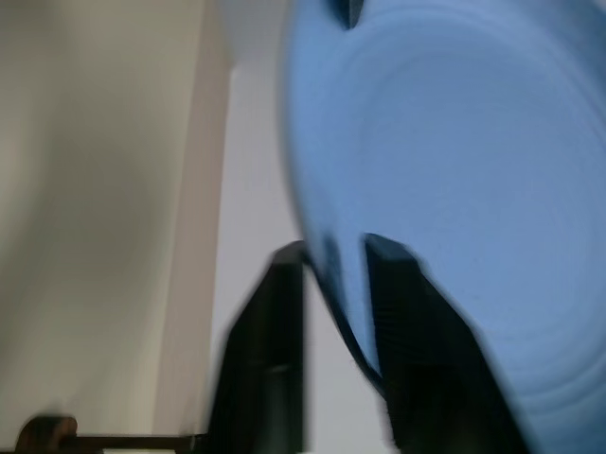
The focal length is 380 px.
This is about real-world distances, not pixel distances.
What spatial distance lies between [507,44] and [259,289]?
15.5 cm

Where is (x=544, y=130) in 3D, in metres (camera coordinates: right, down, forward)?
(0.102, -0.040, 0.153)

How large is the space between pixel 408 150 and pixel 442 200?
0.020 meters

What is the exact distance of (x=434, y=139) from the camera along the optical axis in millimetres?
128

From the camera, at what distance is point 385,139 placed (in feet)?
0.394

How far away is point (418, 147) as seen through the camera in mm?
124

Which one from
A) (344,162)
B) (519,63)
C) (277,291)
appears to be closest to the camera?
(277,291)

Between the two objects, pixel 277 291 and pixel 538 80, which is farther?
pixel 538 80

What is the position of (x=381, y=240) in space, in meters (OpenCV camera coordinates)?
(0.019, 0.003, 0.086)

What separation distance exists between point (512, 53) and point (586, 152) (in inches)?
2.07

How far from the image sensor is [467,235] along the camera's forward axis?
12.5 cm

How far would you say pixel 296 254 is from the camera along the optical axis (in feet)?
0.270

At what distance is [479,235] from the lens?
0.415ft

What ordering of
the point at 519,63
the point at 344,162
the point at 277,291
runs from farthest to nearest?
the point at 519,63 > the point at 344,162 > the point at 277,291

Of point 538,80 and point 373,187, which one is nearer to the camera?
point 373,187

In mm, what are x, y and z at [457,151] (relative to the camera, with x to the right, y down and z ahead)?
(56, -26, 131)

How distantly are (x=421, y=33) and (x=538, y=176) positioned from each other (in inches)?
2.81

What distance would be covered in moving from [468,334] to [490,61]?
0.130 m

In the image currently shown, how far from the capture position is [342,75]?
0.118 metres

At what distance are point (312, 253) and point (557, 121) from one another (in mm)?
139

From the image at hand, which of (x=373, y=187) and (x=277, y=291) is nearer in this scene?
(x=277, y=291)

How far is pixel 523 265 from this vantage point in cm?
13.2

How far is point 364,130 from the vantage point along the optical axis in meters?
0.118
